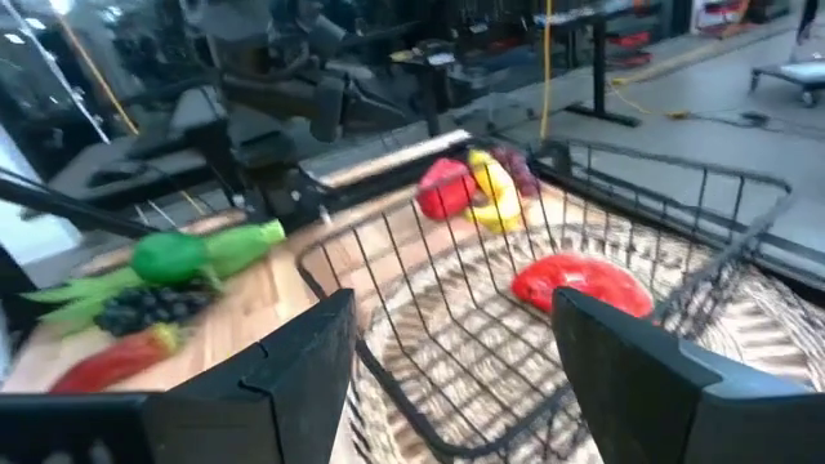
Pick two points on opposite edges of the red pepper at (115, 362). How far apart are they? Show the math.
Real span ≈ 3.6 cm
Edges: (108, 348), (124, 379)
Apparent span = √((124 - 108)² + (379 - 348)²) = 35 px
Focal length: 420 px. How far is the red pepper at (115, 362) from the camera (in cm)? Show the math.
Distance = focal length · real span / apparent span = 420 · 3.6 / 35 = 43.2 cm
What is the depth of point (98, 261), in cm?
68.1
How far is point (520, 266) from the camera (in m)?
0.459
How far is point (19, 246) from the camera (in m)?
2.686
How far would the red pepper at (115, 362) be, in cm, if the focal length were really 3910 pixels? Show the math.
Distance = focal length · real span / apparent span = 3910 · 3.6 / 35 = 402.2 cm
